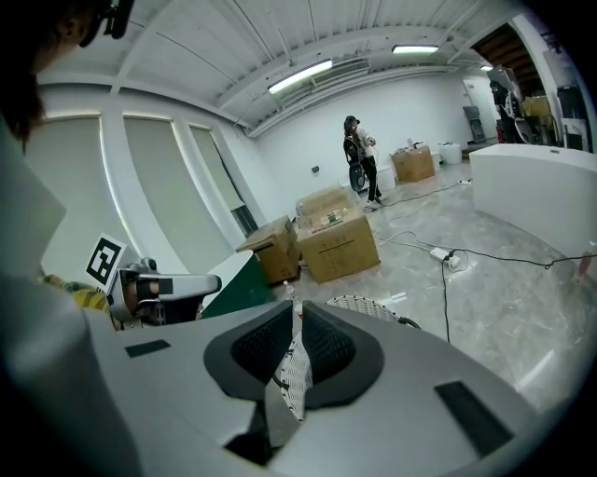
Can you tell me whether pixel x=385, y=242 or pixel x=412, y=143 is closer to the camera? pixel x=385, y=242
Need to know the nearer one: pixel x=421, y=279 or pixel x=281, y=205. pixel x=421, y=279
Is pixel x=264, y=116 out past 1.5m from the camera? yes
